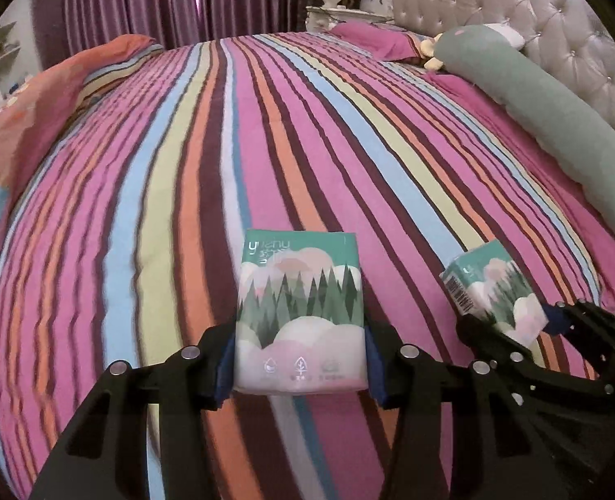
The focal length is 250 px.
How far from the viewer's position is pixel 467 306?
4.86 inches

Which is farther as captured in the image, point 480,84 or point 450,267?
point 480,84

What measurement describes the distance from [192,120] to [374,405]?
0.381 metres

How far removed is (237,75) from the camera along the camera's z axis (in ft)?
1.369

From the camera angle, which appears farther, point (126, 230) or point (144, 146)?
point (144, 146)

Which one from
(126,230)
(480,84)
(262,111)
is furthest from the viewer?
(480,84)

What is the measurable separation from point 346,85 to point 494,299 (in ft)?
1.440

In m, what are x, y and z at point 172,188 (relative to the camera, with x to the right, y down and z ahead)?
(-0.132, -0.060, 0.217)

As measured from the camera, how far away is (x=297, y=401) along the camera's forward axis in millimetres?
130

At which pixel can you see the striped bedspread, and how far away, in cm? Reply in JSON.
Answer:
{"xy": [258, 142], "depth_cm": 26.2}

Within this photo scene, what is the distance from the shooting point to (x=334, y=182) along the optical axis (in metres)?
0.232

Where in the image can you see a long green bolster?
[545, 114]

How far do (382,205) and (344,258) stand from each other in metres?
0.135

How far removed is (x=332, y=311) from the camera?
0.297 ft

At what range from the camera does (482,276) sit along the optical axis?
12.1 cm

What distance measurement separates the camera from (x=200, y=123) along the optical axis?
28.9 centimetres

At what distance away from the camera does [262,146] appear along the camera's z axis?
0.258 m

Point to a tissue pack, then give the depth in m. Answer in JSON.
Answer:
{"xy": [300, 310], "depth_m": 0.090}

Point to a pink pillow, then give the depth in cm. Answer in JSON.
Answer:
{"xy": [373, 40], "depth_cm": 62.5}

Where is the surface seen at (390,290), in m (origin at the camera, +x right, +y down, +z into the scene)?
(0.060, 0.029, 0.174)

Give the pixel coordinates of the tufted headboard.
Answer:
(504, 16)

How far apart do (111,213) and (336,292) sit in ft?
0.785
